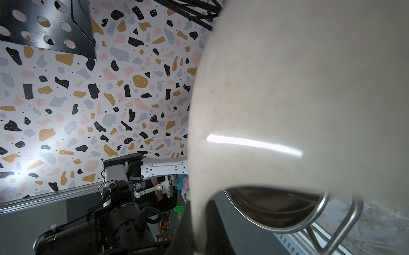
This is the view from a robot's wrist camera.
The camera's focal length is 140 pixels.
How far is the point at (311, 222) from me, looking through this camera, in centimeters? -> 18.4 centimeters
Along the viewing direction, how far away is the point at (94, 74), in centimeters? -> 57.7 centimeters
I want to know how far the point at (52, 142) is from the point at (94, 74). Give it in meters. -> 0.318 meters
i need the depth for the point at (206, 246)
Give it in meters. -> 0.070 meters
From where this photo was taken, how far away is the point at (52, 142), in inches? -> 23.4 inches
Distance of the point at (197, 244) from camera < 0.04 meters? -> no
